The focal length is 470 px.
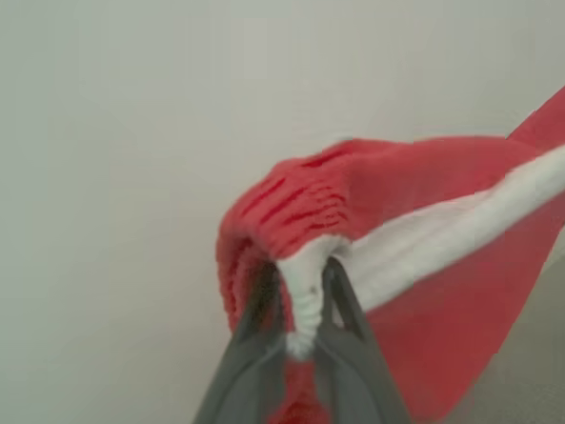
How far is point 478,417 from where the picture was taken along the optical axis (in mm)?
327

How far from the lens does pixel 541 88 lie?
57.3 centimetres

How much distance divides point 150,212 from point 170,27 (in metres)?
0.113

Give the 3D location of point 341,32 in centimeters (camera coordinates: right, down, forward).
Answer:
(4.6, -13.8, 36.9)

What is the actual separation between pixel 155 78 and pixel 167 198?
0.247ft

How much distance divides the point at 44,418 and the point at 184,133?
211 millimetres

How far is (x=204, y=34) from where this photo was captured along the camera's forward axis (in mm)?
302

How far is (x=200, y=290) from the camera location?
1.142ft

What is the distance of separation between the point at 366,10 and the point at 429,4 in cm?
8.3

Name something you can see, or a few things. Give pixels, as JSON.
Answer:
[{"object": "garment", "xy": [444, 211]}]

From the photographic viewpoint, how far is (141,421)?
0.343 meters

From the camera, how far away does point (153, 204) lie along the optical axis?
0.307 meters

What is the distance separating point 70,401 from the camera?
11.99 inches

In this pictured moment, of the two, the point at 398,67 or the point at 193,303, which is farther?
the point at 398,67

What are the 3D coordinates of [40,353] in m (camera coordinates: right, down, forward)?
(-0.152, 0.088, 0.284)

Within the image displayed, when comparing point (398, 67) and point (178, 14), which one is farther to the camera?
point (398, 67)

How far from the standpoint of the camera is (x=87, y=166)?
0.906 ft

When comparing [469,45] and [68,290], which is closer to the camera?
[68,290]
